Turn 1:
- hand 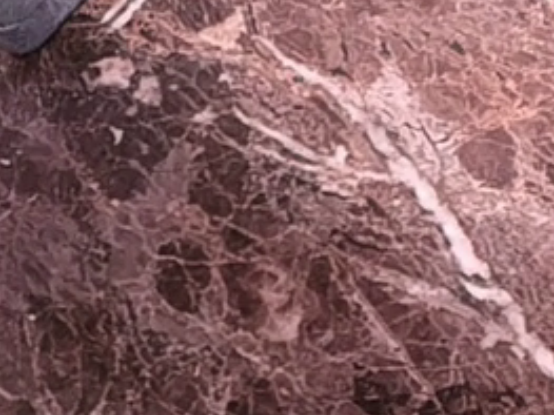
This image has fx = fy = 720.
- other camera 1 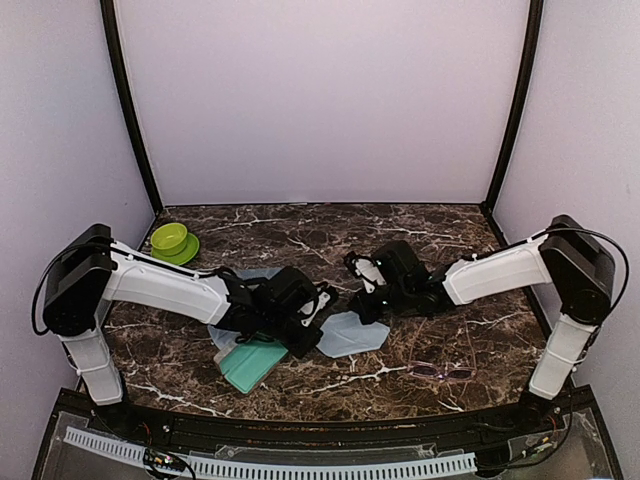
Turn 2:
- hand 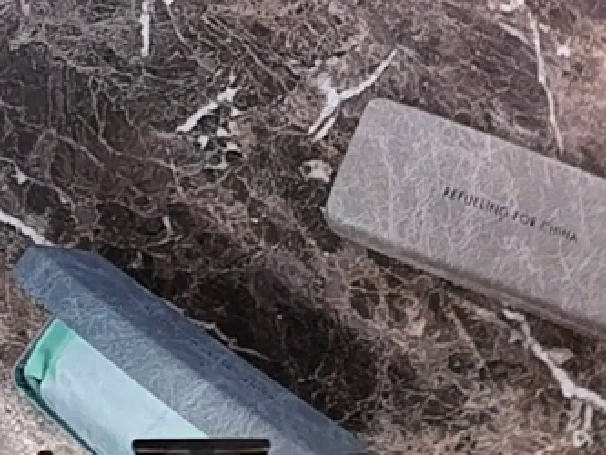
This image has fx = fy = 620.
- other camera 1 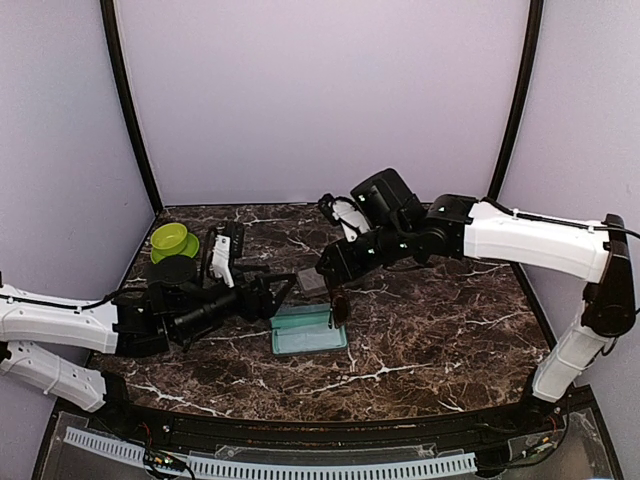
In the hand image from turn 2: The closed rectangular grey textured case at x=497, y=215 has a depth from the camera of 27.5 cm.
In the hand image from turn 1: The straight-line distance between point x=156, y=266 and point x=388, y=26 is 9.5 cm.
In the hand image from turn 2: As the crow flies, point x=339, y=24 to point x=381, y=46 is 2.8 cm.
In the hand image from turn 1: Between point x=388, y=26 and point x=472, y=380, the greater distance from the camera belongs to point x=388, y=26.
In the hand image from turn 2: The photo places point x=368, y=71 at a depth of 33.5 cm.
